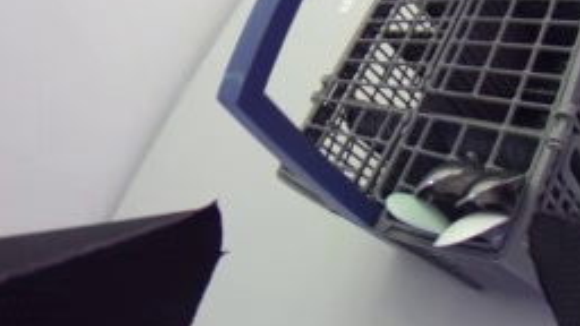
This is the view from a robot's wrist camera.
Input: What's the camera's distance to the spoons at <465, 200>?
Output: The camera is 18.0 cm from the spoons at <465, 200>.
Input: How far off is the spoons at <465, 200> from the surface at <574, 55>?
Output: Just about 8.0 cm.
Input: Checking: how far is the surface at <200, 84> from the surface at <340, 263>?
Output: ~40.9 cm
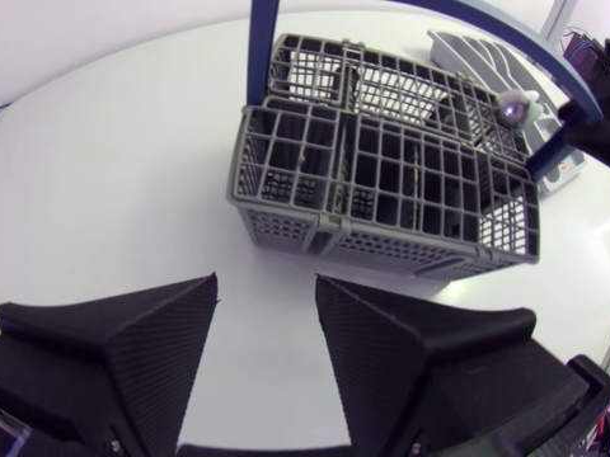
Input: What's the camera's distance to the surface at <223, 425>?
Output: The camera is 19.2 cm from the surface at <223, 425>.
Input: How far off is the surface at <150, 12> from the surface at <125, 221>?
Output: Just about 41.4 cm.
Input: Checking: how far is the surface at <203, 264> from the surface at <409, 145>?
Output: ~19.7 cm
